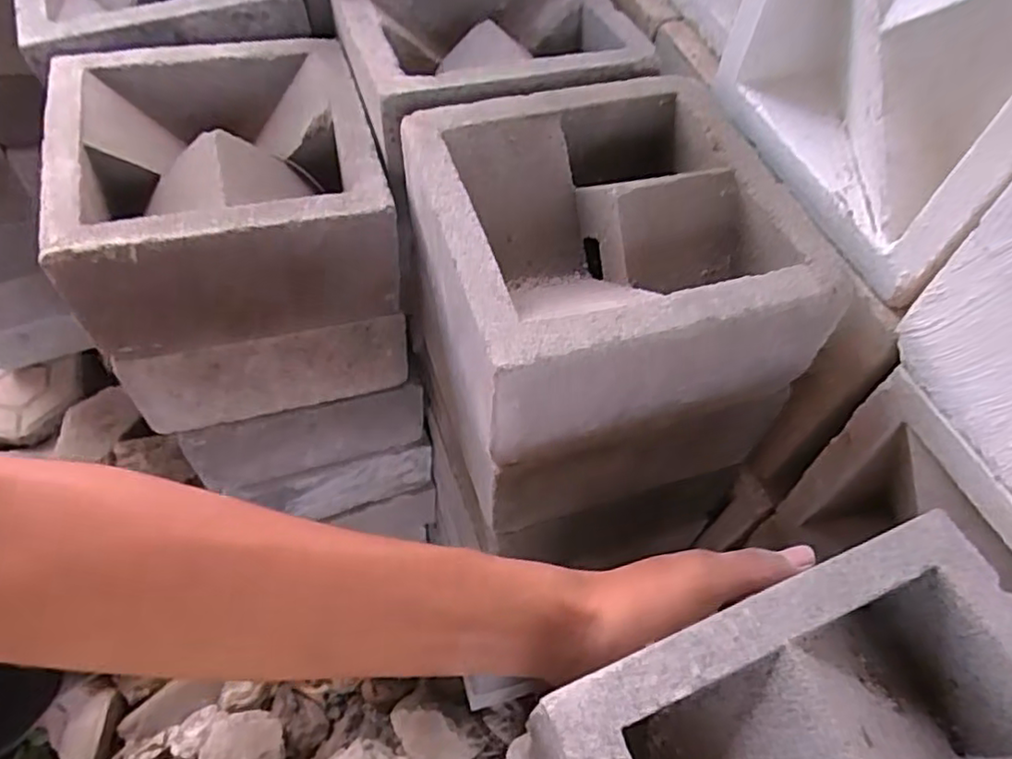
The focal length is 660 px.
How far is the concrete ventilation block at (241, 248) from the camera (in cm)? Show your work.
Endpoints: (40, 205), (395, 208)
Actual size: about 25.2 cm
Size in pixels = sqrt((395 - 40)^2 + (208 - 205)^2) = 355 px
Depth = focal length * actual size / size in pixels = 660 * 25.2 / 355 = 46.9 cm
